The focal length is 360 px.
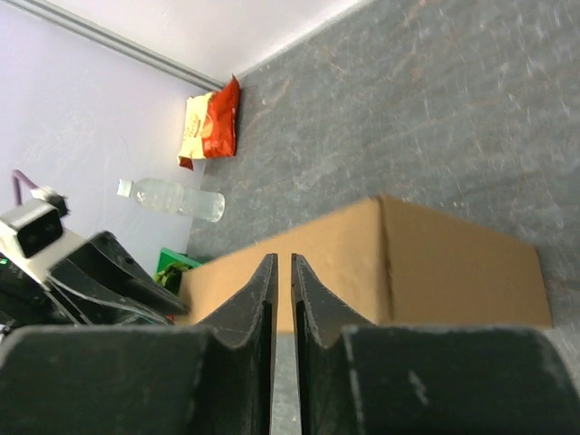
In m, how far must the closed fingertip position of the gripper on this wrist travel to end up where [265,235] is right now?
0.455

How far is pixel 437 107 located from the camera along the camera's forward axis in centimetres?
37.2

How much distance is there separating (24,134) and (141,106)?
263mm

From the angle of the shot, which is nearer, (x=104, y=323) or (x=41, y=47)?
(x=104, y=323)

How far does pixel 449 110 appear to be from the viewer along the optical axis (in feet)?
1.180

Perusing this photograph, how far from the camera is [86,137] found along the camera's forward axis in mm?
831

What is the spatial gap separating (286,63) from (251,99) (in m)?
0.131

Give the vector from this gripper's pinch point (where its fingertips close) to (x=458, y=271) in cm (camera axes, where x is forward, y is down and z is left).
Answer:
(2.9, 0.9, -8.8)

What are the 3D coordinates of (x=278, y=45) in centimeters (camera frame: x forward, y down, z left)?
(71.1, -34.8, 2.0)

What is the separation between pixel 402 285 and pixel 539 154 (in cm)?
21.7

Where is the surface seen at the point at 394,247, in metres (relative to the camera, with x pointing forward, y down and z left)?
(0.152, 0.013, -0.046)

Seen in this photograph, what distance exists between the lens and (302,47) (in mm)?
634

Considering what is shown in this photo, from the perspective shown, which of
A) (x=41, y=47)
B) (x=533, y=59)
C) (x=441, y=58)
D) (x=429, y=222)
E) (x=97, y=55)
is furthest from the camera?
(x=97, y=55)

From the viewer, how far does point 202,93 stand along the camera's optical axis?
98.0 centimetres

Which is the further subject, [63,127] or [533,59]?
[63,127]

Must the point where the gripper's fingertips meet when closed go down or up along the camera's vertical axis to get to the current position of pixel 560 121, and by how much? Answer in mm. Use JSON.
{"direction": "up", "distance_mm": 94}

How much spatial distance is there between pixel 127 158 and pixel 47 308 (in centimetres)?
58.0

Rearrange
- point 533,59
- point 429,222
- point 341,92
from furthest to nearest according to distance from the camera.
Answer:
1. point 341,92
2. point 533,59
3. point 429,222

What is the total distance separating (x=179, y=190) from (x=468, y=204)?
549mm

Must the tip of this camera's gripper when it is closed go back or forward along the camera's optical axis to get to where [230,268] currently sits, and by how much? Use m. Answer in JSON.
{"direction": "forward", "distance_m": 0.123}

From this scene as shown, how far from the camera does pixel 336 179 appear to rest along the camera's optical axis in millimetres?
481

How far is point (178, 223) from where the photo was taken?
37.96 inches

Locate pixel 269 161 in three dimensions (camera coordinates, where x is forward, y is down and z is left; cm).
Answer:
(64.2, -10.2, 3.4)

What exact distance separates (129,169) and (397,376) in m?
0.959

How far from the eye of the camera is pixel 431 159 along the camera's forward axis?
364mm

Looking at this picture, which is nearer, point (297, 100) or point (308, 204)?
point (308, 204)

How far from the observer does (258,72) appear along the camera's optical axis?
2.525 feet
